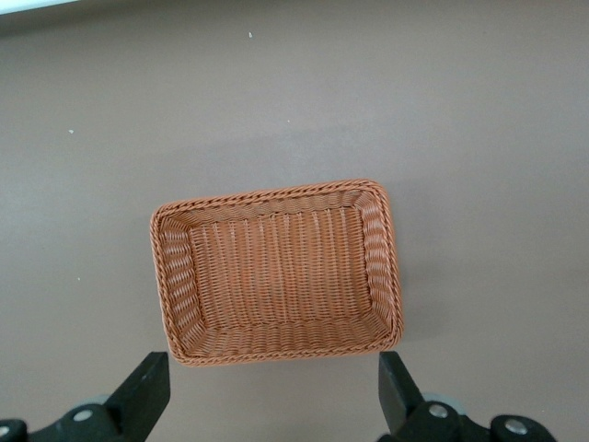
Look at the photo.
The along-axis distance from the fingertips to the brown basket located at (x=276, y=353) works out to 321 millimetres.
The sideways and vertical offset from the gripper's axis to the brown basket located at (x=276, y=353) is 19 millimetres left and 145 millimetres down.
